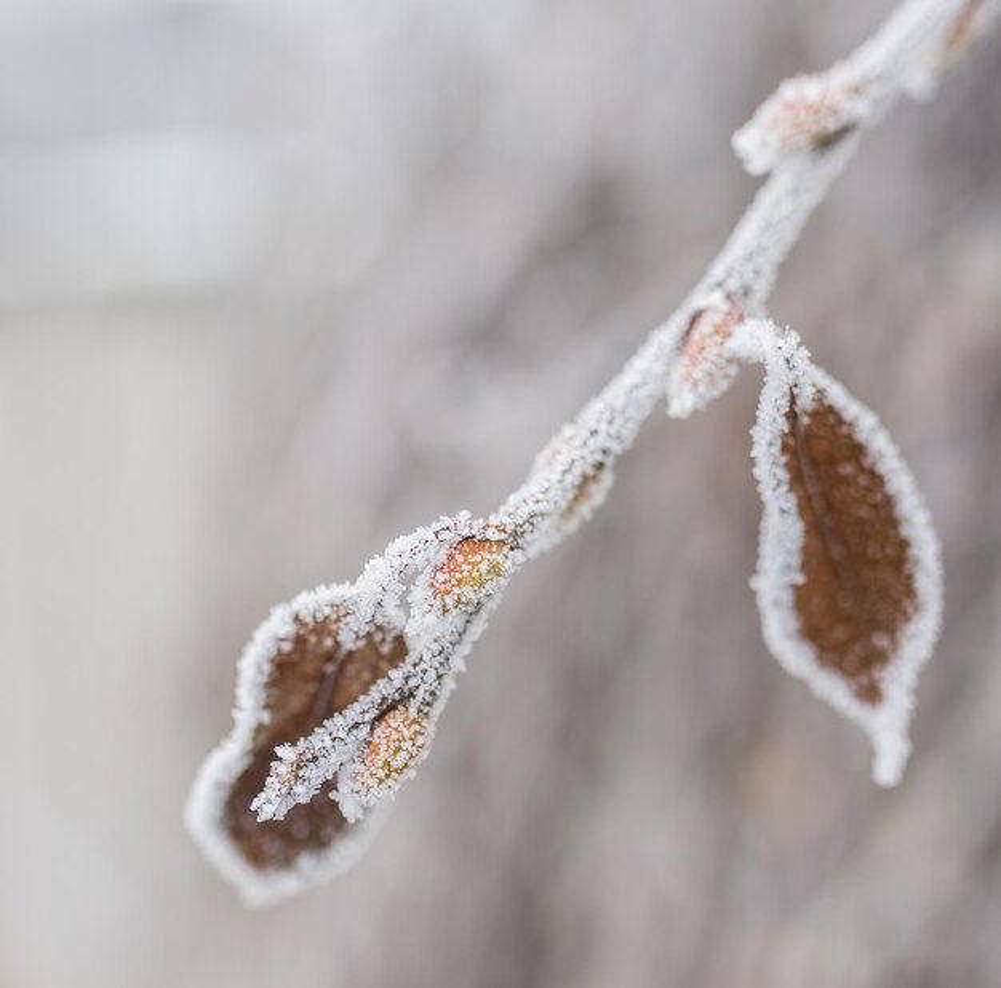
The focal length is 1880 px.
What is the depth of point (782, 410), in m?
0.090
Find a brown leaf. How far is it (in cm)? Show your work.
Location: (282, 715)
Endpoints: (247, 897), (339, 584)
Span in the image = sqrt((339 - 247)**2 + (897 - 584)**2) = 326 px
Real span ~ 1.7 cm
Depth = focal length * real span / span in the image = 1880 * 1.7 / 326 = 9.8 cm
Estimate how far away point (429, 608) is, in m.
0.085
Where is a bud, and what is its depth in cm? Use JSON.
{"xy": [797, 120], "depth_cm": 10.1}
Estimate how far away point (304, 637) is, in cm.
9.1
